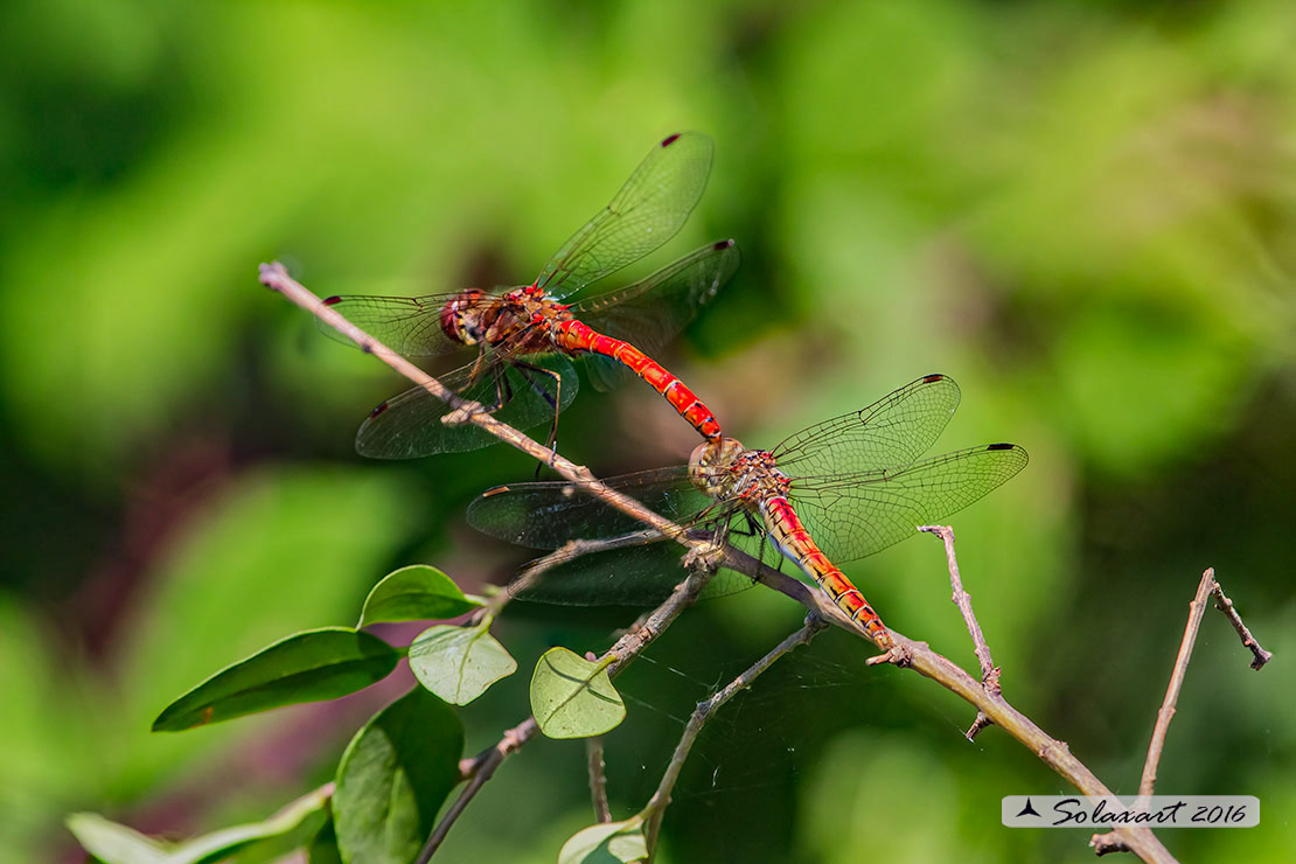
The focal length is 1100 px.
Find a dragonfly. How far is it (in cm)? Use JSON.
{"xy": [764, 503], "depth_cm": 13.2}
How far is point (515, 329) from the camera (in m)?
0.157
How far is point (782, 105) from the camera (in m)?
0.183
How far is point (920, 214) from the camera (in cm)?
18.2
